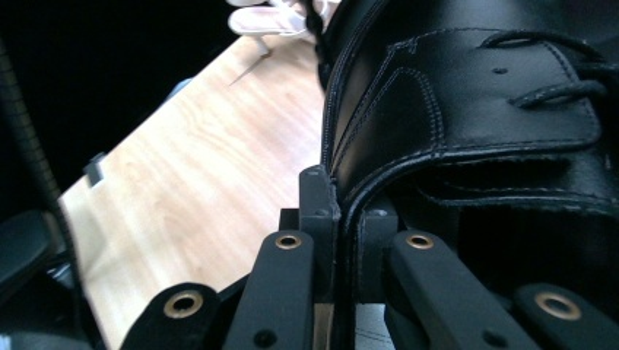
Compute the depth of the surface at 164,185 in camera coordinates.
The surface at 164,185 sits about 42.0 centimeters away.
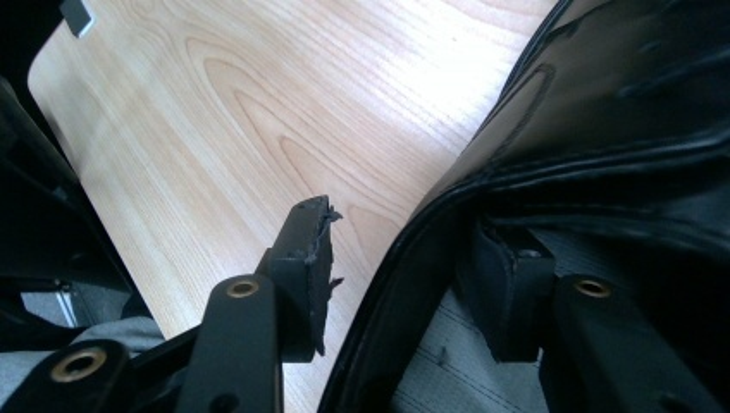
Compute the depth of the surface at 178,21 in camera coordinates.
The surface at 178,21 sits about 26.2 centimeters away.
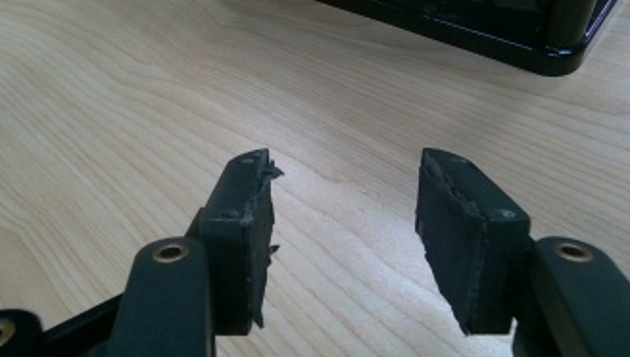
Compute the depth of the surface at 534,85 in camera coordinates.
The surface at 534,85 sits about 18.9 centimeters away.
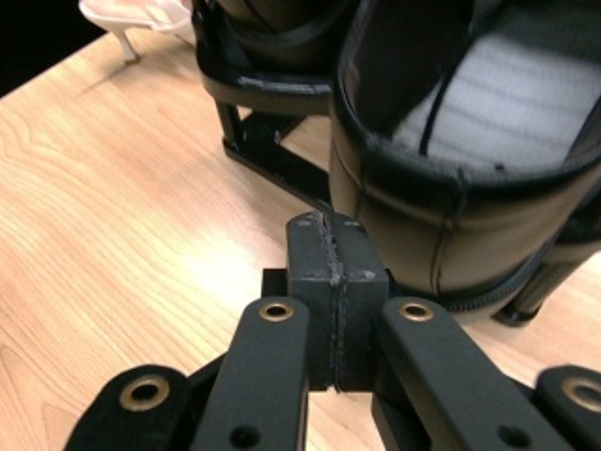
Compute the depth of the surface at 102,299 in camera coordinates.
The surface at 102,299 sits about 29.0 centimeters away.
